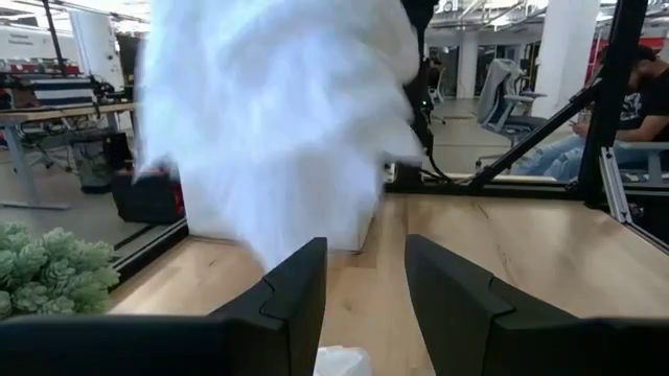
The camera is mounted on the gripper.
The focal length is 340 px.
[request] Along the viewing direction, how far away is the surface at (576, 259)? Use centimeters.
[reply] 48.1
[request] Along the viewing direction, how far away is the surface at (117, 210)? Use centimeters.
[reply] 288.6
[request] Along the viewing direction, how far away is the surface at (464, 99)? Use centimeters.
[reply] 463.6
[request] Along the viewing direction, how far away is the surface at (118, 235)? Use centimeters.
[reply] 256.3
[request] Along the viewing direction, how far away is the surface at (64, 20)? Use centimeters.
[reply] 381.6
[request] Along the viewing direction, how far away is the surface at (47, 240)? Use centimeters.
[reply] 26.3
